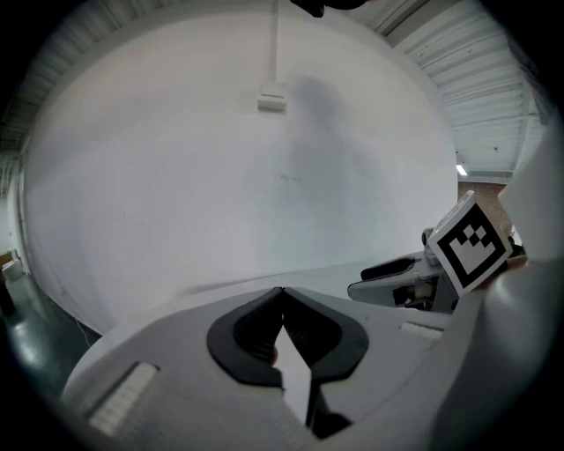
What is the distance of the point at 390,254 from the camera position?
0.543 m

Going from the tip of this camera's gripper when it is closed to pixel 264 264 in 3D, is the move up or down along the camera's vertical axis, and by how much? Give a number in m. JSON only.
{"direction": "down", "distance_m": 0.078}

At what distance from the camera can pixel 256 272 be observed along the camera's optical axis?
0.420 m

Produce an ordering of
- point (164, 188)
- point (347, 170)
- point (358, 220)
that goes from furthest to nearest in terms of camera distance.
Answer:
1. point (358, 220)
2. point (347, 170)
3. point (164, 188)

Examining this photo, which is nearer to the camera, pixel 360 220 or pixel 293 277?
pixel 293 277

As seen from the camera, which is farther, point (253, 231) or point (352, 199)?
point (352, 199)

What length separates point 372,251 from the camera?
51.0 centimetres

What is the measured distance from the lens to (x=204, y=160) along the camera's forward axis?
335 mm

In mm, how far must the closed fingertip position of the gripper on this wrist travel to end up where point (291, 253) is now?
327

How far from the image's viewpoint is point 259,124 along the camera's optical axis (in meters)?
0.345

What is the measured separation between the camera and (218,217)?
37.1cm

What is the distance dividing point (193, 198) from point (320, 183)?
39.8 centimetres

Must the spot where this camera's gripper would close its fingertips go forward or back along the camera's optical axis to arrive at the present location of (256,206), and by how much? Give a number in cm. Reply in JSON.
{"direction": "forward", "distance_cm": 27.8}

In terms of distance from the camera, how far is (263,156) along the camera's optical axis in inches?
14.41

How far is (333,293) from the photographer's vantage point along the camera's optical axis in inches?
12.78

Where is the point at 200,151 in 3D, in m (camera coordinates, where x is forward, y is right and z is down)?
(0.326, -0.236, -0.217)

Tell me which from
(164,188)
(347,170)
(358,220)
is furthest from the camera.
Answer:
(358,220)

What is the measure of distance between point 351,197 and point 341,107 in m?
0.351

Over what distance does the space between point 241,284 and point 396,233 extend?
28.23 inches

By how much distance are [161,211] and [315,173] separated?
0.505 m

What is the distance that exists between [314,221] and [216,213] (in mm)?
309

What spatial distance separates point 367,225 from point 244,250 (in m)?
0.480

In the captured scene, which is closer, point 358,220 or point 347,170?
point 347,170

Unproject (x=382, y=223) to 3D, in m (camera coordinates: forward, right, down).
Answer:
(0.498, 0.442, -0.006)

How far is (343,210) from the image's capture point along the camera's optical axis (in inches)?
17.61

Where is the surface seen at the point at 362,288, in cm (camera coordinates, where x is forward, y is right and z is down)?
(14.1, 10.2, 8.0)

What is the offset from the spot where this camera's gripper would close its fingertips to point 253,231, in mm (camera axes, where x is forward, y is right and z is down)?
(288, -92, -33)
